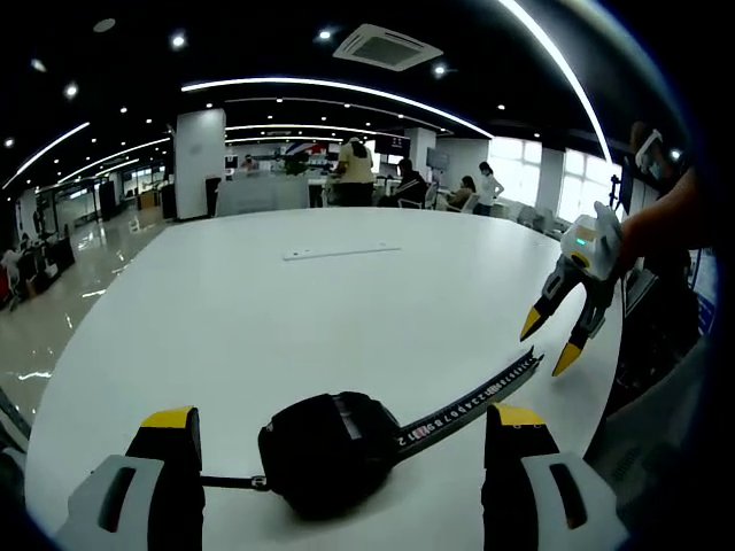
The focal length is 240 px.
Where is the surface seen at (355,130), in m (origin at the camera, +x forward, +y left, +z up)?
(5.485, -0.019, 4.280)

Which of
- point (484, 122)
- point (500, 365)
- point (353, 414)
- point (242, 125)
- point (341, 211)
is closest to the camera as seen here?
point (353, 414)

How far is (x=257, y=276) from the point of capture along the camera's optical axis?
0.43 metres

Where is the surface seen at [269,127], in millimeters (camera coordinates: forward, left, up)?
(5038, 2219, 4245)

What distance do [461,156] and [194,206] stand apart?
23.014 feet

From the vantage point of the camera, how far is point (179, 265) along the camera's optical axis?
0.45 metres

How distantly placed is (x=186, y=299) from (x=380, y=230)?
2.003 feet

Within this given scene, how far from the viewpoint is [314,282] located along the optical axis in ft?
1.37

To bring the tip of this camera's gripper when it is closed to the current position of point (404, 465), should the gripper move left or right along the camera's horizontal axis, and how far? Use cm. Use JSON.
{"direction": "right", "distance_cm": 3.6}

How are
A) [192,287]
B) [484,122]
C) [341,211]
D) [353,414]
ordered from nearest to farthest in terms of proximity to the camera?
[353,414] < [192,287] < [341,211] < [484,122]

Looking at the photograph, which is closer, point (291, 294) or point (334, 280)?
point (291, 294)

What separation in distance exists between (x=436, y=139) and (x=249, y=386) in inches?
321.58

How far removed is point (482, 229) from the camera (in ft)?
3.43

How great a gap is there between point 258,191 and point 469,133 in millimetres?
6652

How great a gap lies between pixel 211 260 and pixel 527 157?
6.49 m

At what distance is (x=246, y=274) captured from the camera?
1.410 feet

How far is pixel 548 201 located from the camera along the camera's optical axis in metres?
3.84

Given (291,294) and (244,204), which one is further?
(244,204)

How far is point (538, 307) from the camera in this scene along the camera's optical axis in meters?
0.25

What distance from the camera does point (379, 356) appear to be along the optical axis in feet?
0.89

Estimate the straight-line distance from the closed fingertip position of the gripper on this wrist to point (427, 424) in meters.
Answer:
0.11

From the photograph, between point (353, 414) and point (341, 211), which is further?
point (341, 211)

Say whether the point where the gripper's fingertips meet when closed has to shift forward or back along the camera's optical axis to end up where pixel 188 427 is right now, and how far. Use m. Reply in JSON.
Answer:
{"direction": "back", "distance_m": 0.046}

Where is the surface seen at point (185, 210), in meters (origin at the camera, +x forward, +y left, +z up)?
(4.261, 3.753, 1.788)

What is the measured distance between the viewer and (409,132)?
227.53 inches

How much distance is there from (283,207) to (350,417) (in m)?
1.16

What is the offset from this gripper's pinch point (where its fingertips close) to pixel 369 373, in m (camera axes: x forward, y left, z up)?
(0.132, -0.012, -0.028)
